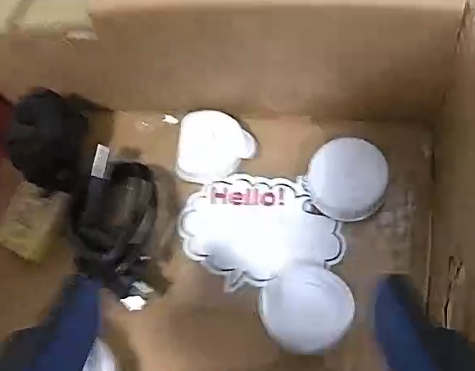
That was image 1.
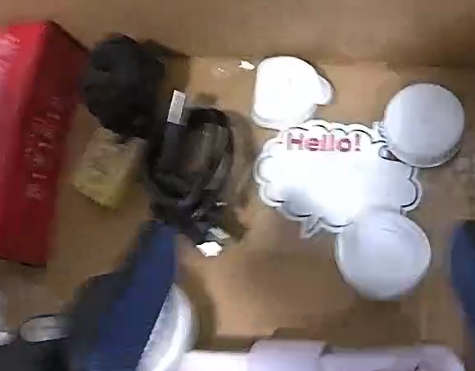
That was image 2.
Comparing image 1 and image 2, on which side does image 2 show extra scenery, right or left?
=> Left.
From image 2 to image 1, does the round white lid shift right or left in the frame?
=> Left.
